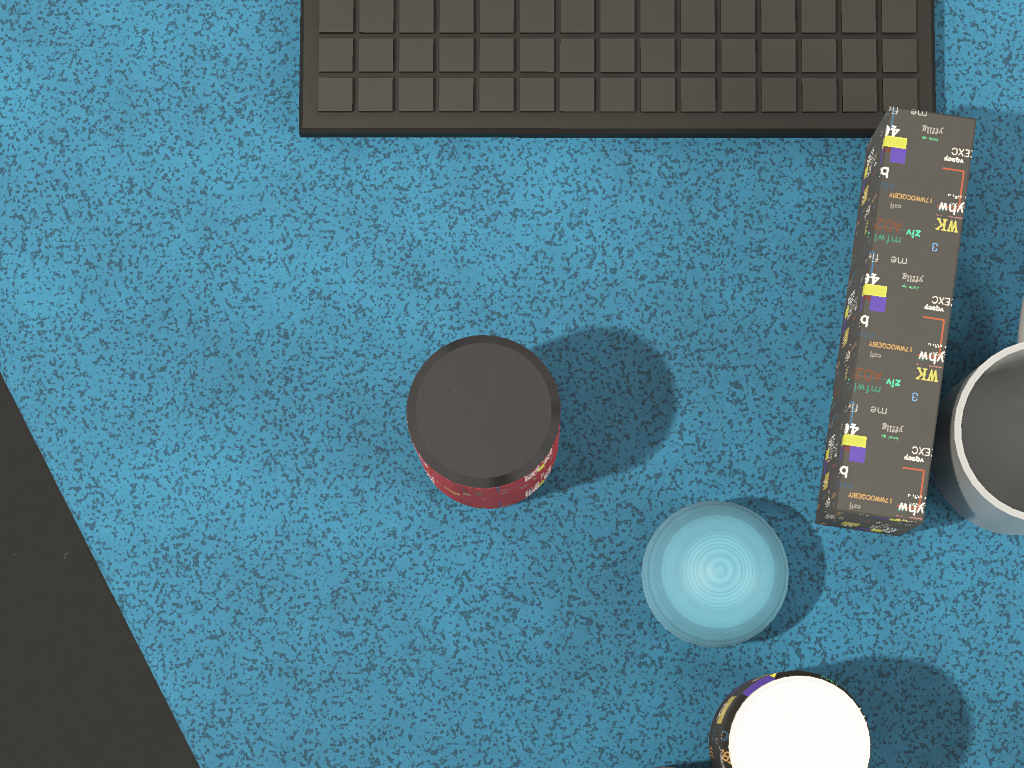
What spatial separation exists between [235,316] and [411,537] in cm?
13.4

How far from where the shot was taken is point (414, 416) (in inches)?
45.77

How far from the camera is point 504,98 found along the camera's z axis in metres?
1.286

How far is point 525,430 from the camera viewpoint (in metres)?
1.161

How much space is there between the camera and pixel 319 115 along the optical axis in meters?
1.289

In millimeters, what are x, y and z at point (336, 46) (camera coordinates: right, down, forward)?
(-83, -160, 1289)

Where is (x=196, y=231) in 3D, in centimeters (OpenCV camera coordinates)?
(-15.0, -7.2, 129.6)

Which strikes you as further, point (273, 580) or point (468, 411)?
point (273, 580)

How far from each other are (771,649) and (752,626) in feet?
0.171

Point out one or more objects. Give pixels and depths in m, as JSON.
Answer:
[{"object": "can", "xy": [485, 420], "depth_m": 1.161}]

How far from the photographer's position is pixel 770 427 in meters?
1.283

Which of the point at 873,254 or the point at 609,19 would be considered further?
the point at 609,19

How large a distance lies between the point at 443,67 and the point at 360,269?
4.06 inches

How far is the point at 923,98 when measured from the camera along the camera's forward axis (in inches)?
50.67

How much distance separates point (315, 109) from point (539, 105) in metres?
0.106

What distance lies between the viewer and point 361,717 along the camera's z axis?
1268mm

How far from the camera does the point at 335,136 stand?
4.256 ft

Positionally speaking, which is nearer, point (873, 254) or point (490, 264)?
point (873, 254)
